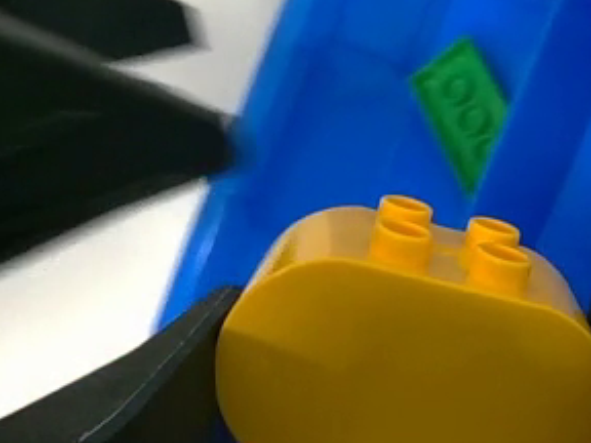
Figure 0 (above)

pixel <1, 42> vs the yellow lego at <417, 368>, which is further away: pixel <1, 42>
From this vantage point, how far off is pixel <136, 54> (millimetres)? 261
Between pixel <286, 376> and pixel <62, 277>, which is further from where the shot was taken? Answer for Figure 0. pixel <62, 277>
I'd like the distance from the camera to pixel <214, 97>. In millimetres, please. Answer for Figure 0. 431
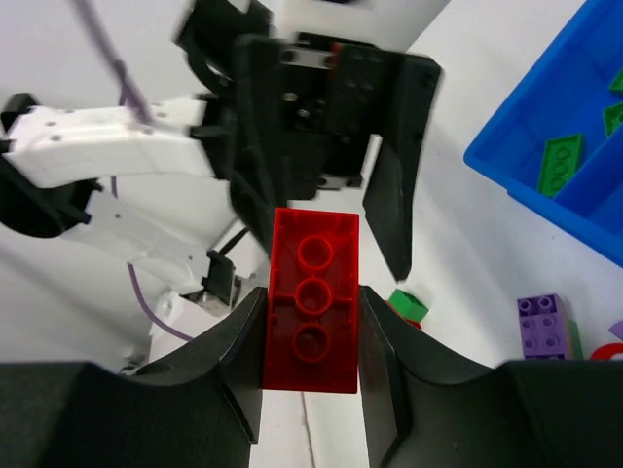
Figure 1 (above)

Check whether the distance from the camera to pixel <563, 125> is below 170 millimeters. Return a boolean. False
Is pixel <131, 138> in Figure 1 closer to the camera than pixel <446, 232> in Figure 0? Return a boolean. False
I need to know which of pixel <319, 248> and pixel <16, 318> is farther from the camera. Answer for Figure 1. pixel <16, 318>
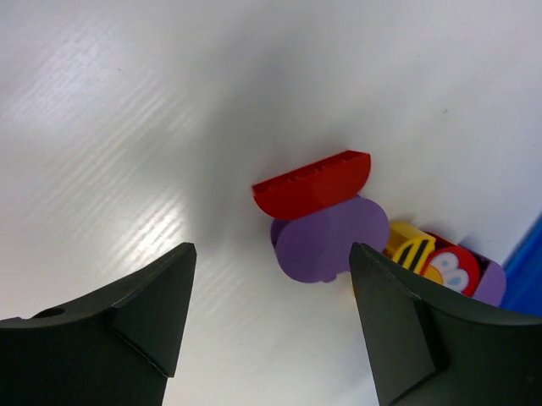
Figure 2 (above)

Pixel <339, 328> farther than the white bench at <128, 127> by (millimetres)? 42
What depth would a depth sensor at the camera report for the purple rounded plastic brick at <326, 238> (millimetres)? 176
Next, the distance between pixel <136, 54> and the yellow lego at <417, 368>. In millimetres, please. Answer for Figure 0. 174
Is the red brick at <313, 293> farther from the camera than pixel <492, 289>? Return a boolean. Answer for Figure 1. False
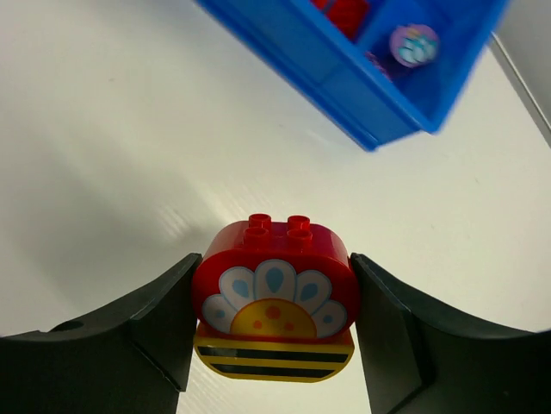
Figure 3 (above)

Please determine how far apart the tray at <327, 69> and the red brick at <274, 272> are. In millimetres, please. 217
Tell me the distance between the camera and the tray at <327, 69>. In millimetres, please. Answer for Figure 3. 279
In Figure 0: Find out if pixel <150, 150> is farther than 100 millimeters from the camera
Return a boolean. True
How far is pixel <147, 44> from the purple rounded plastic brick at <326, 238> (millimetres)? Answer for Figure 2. 139
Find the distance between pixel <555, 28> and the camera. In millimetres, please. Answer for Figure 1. 440
